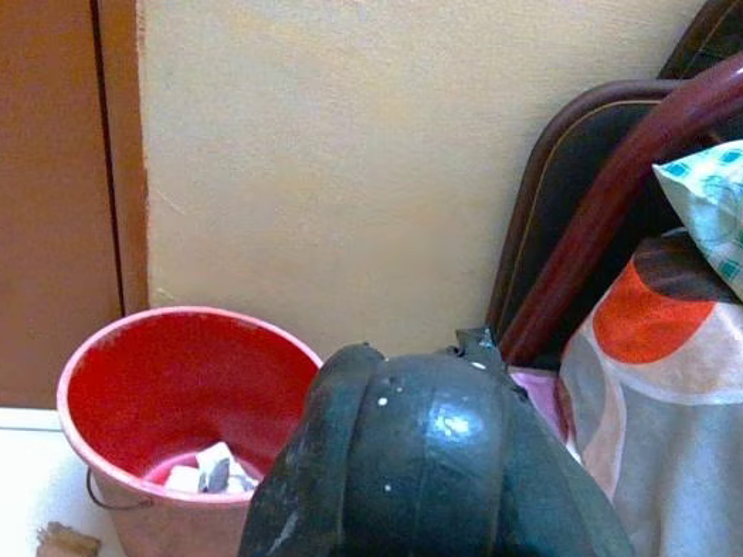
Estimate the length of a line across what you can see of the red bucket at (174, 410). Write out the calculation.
Real size ≈ 28.8 cm
Edge pixels: (119, 536), (219, 309)
Size in pixels = sqrt((219 - 119)^2 + (536 - 309)^2) = 248 px
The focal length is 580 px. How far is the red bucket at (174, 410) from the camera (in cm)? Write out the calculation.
Distance = focal length * real size / size in pixels = 580 * 28.8 / 248 = 67.4 cm
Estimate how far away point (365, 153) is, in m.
0.621
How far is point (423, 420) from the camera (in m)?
0.061
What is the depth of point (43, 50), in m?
0.535
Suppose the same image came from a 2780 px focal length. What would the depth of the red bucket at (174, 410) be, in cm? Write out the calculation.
Distance = focal length * real size / size in pixels = 2780 * 28.8 / 248 = 322.8 cm
